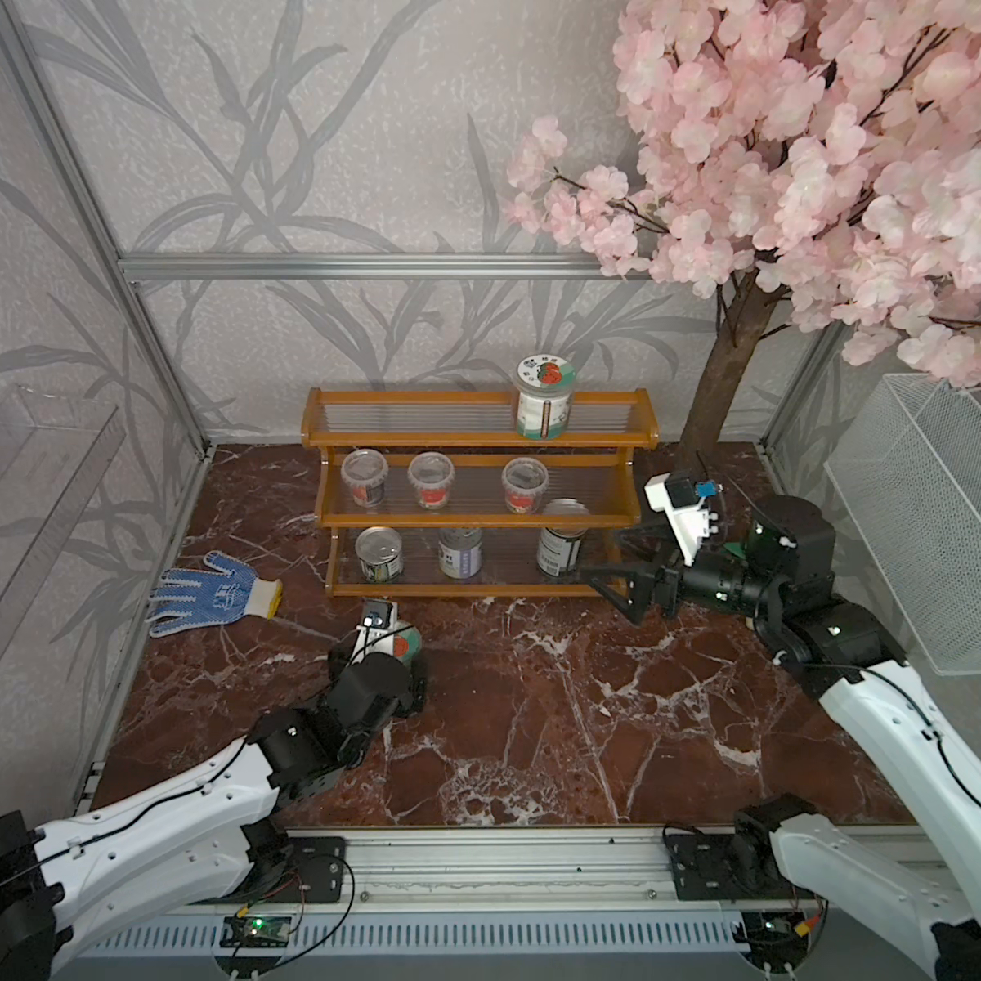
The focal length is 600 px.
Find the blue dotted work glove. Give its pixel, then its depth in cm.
(186, 600), 99.3 cm
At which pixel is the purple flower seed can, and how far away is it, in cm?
(461, 552), 95.7 cm
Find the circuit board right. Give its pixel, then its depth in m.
(773, 935), 0.747 m
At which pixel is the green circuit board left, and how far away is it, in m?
(238, 931), 0.710 m
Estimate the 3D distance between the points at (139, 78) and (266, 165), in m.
0.175
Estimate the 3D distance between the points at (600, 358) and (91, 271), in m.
0.863
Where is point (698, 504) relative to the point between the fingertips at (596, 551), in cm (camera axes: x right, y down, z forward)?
8.1, -5.5, -8.9
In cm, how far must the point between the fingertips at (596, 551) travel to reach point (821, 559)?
22.6
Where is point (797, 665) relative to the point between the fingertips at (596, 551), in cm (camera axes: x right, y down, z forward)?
13.3, 8.0, -17.1
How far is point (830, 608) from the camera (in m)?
0.547
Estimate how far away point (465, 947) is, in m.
0.705
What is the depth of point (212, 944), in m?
0.706
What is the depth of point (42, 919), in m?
0.408
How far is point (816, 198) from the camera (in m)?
0.483
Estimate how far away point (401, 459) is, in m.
0.907
